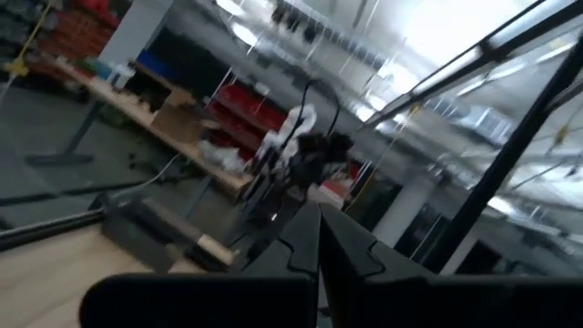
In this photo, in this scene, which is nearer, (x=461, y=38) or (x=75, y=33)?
(x=461, y=38)

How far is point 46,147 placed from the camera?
8.631 feet

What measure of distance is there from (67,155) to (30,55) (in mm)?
1759

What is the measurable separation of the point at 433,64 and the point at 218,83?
10.365 feet

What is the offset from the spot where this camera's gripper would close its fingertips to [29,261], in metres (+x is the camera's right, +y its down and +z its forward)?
(-0.435, 0.134, 0.361)

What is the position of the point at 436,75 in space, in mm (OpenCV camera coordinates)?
(1221, -779, 2496)

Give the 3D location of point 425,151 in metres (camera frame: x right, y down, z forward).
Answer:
(2.016, -0.229, 4.475)

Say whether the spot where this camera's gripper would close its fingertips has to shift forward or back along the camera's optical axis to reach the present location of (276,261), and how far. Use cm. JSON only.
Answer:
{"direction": "back", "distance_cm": 4.6}

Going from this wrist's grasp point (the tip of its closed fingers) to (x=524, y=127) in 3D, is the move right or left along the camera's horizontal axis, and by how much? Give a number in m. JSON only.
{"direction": "right", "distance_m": 0.554}

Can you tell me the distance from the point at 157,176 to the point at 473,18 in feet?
12.136

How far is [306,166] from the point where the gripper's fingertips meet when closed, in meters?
0.499

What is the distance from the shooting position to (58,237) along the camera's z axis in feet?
1.823

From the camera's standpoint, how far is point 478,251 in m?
4.569

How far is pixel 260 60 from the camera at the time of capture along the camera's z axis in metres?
4.726

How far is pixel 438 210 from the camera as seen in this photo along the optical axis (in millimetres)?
4610

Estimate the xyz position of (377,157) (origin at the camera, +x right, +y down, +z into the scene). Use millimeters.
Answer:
(1349, -153, 4727)

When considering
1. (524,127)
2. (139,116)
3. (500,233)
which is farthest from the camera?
(500,233)

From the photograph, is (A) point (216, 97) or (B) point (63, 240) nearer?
(B) point (63, 240)

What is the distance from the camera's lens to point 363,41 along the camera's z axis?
12.739 feet

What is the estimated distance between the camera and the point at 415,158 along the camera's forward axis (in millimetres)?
4680

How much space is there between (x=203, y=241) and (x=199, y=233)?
0.427ft

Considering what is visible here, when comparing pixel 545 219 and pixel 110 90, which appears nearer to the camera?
pixel 110 90

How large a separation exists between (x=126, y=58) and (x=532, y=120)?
525.5cm

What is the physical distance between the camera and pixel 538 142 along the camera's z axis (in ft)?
10.914

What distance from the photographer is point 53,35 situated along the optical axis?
358.4 cm

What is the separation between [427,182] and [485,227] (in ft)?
3.696

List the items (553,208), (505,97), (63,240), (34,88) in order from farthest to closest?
(553,208) → (34,88) → (505,97) → (63,240)
